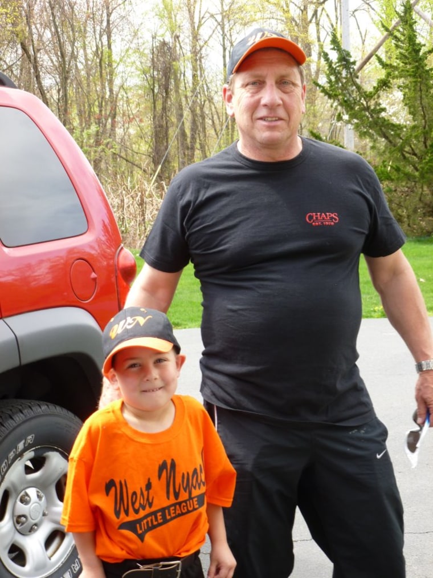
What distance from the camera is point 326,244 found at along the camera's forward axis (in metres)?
2.52

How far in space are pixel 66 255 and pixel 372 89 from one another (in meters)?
17.2

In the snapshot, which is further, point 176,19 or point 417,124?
point 176,19

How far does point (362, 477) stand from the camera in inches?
101

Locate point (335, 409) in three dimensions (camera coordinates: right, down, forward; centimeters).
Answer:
(39, 39, 257)

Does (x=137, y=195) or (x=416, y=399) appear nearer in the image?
(x=416, y=399)

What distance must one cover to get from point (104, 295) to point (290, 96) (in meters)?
1.29

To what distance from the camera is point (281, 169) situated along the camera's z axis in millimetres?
2572

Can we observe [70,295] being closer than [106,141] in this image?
Yes

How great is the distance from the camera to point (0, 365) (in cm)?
291

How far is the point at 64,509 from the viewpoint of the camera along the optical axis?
6.89 ft

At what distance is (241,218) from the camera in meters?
2.53

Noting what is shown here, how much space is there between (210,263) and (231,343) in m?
0.27

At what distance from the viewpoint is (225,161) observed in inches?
104

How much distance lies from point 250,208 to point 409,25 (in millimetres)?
16250

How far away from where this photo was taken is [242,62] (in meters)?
2.62

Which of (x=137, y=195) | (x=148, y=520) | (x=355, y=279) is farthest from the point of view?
(x=137, y=195)

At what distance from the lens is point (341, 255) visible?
2561 millimetres

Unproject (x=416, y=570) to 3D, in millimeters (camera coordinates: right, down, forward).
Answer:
(909, 1275, 3609)

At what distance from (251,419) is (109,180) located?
675 inches

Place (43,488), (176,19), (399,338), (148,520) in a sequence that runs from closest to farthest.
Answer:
(148,520)
(43,488)
(399,338)
(176,19)

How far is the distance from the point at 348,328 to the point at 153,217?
1443 centimetres

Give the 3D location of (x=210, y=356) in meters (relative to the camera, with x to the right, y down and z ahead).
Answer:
(-0.02, 0.23, 2.65)
